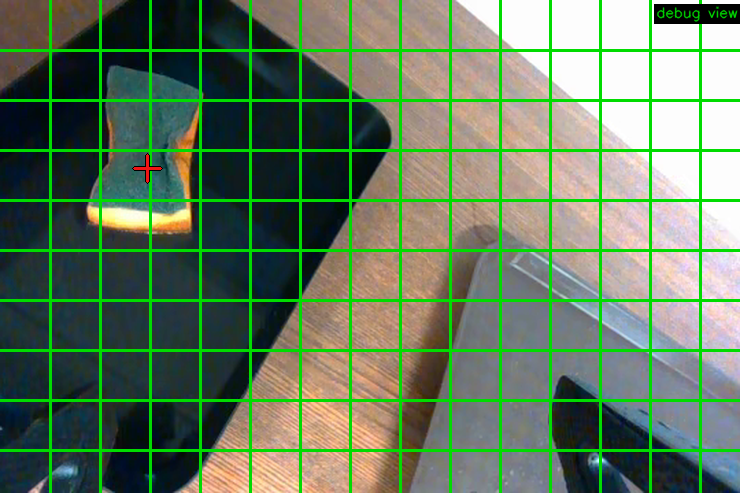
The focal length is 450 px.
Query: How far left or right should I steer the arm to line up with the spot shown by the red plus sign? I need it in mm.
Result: Left 107 millimetres
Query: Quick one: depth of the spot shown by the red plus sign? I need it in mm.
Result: 252 millimetres
